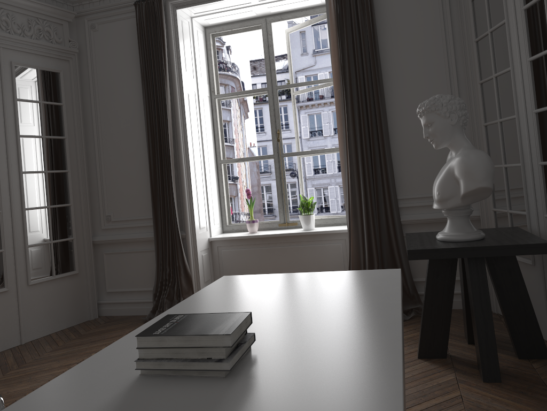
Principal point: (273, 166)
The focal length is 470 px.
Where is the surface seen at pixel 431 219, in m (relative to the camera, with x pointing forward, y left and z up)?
(4.03, -1.35, -0.45)

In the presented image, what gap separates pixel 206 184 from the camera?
16.4 feet

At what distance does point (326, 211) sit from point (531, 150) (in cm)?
492

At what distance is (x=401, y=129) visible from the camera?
13.6 ft

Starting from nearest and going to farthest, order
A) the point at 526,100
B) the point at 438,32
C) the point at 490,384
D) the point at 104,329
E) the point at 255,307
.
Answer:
the point at 255,307 → the point at 490,384 → the point at 526,100 → the point at 438,32 → the point at 104,329

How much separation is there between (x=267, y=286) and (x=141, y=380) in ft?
3.22

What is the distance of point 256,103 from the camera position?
8.09 m

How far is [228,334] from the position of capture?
3.79 ft

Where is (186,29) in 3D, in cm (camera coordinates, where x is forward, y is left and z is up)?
(488, 90, 142)

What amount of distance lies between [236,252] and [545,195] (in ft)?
9.59

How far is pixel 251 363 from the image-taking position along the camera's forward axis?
123 cm

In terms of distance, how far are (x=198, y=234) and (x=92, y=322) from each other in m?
1.35

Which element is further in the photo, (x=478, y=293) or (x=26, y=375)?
(x=26, y=375)

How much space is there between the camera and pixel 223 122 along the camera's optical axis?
8122 millimetres

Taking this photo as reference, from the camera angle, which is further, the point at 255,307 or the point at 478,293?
the point at 478,293

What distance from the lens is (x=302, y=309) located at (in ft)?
5.58

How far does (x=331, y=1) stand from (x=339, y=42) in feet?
1.27

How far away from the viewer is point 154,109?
4.67m

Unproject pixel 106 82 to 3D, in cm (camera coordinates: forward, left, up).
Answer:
(490, 174, 87)

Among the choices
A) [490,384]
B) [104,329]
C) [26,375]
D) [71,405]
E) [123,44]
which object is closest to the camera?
[71,405]

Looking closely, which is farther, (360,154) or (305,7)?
(305,7)

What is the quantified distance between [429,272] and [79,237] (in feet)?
11.2

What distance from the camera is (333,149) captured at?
195 inches
